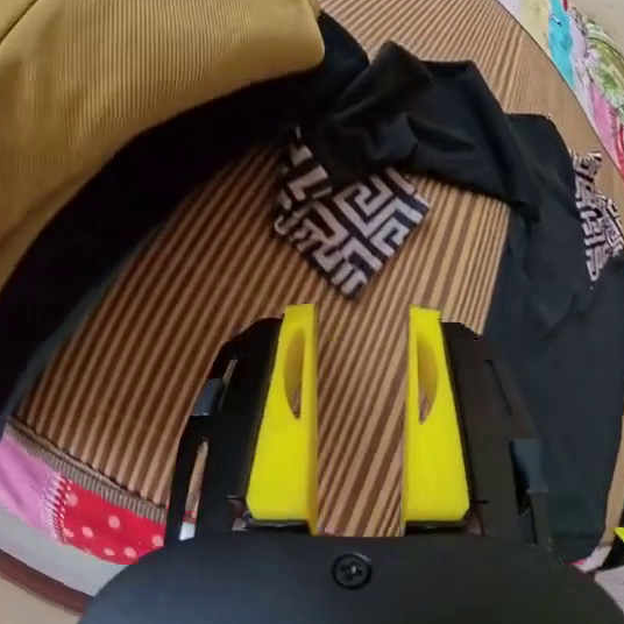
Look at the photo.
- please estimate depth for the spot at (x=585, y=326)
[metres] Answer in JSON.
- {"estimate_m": 0.322}
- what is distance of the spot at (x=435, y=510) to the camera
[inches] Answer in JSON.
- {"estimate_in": 2.3}
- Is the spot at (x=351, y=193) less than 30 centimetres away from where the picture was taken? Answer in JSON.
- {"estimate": true}
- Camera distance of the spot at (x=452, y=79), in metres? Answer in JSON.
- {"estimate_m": 0.253}
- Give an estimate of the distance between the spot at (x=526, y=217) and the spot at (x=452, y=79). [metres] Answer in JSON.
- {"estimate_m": 0.158}
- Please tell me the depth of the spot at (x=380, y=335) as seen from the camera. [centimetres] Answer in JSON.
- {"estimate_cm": 20.7}
